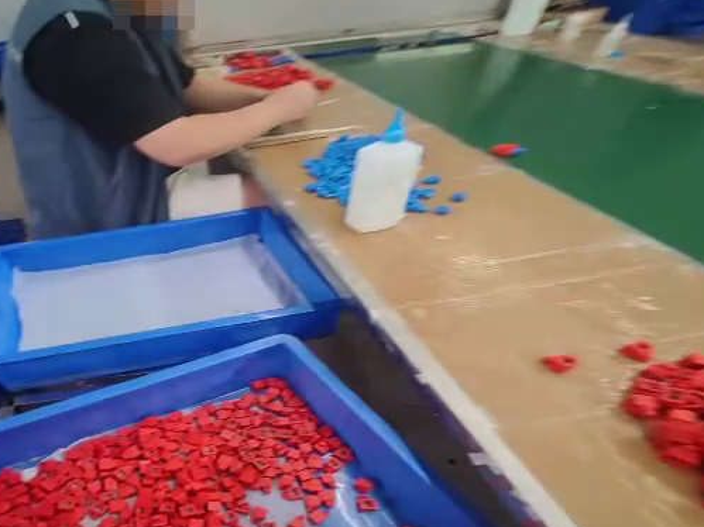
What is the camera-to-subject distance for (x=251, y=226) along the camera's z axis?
1.025 m

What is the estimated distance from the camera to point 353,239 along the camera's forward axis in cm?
75.2

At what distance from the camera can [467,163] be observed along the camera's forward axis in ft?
3.333

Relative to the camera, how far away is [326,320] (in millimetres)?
788

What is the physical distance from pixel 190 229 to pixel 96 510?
740 millimetres

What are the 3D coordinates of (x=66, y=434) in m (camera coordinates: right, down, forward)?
(-0.409, 0.326, 0.538)

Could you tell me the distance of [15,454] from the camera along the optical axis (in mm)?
487

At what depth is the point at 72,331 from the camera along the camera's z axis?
0.867 m

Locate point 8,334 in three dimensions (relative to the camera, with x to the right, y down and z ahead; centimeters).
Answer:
(-59.3, 14.3, 65.9)

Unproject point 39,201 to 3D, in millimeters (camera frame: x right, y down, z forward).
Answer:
(-732, -223, 1002)

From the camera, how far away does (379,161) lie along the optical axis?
69.3 cm

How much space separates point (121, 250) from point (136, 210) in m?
0.134

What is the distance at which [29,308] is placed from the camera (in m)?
0.847

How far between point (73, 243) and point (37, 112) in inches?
12.59

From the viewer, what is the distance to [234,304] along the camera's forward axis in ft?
3.063
